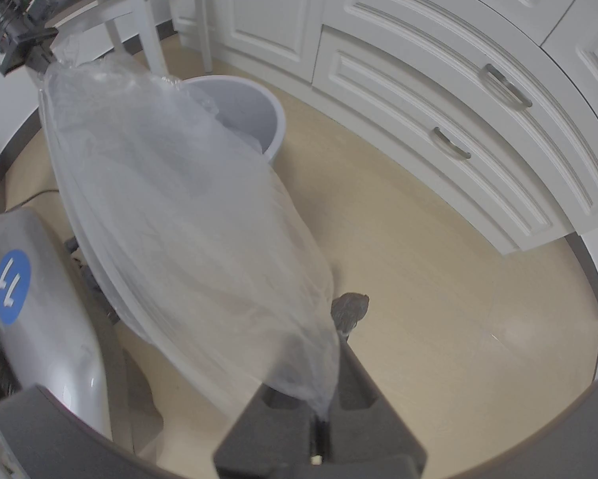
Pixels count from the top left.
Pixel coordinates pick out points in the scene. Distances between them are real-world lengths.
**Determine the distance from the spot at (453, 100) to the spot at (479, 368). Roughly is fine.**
~66 centimeters

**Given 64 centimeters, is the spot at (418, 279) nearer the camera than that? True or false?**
True

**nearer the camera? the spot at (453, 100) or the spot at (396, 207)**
The spot at (453, 100)

